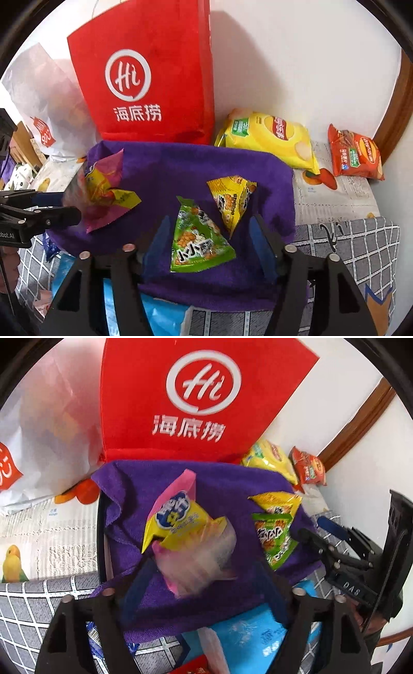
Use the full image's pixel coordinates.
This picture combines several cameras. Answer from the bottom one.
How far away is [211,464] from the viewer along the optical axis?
0.239 metres

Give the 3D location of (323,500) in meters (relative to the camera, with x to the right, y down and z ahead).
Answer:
(0.407, -0.055, 0.425)

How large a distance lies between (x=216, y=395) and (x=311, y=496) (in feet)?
1.353

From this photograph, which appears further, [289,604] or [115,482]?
[115,482]

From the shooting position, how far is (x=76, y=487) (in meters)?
0.178

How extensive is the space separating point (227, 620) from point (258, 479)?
248 mm

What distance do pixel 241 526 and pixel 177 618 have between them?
0.158 m

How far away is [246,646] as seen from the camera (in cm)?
10.3

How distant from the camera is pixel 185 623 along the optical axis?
12.2 cm

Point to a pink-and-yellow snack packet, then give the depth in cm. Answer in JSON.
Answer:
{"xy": [177, 524], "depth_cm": 13.7}

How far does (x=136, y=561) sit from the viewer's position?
0.160 m

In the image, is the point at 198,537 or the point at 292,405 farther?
the point at 292,405

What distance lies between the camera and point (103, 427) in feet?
0.456

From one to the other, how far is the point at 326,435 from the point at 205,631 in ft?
2.103

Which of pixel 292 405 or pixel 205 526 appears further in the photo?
pixel 292 405

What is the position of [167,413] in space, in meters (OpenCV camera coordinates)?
(-0.042, -0.122, 0.154)

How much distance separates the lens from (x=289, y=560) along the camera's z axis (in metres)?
0.232

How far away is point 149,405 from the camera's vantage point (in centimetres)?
13.7
